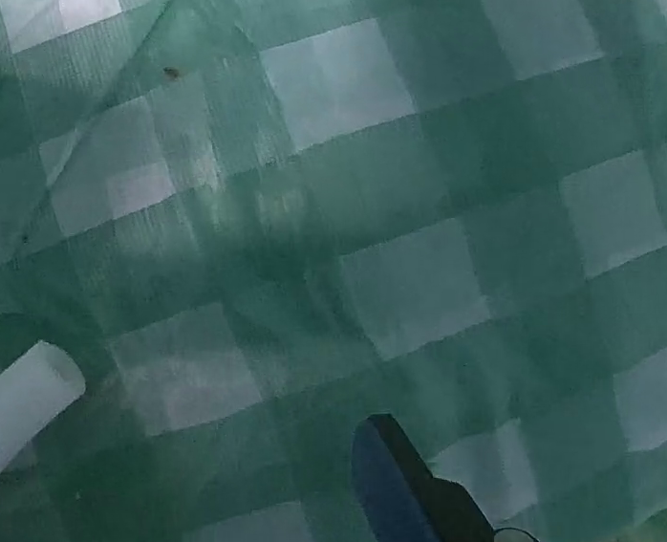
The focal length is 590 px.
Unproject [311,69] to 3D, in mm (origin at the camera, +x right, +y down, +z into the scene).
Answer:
(-4, -55, 155)

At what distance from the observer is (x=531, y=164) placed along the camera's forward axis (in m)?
0.163

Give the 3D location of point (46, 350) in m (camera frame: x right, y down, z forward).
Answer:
(-0.074, 0.021, 0.140)

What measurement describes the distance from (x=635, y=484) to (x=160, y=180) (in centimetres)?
18.0

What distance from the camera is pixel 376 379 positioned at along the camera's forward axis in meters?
0.160

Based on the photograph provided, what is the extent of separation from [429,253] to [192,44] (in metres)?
0.086

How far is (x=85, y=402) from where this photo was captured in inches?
5.95

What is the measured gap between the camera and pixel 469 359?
6.40 inches

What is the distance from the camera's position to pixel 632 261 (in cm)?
16.8

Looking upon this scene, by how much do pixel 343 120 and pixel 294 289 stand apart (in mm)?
47

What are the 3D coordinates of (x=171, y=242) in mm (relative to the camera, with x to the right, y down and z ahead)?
(-43, -8, 153)

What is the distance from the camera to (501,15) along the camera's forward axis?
161 mm

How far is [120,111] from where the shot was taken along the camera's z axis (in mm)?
150

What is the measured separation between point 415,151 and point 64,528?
0.149m

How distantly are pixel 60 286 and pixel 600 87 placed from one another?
0.172 metres

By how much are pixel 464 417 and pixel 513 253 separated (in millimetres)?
47

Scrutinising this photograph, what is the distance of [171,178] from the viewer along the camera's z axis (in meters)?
0.152

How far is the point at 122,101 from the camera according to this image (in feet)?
0.493
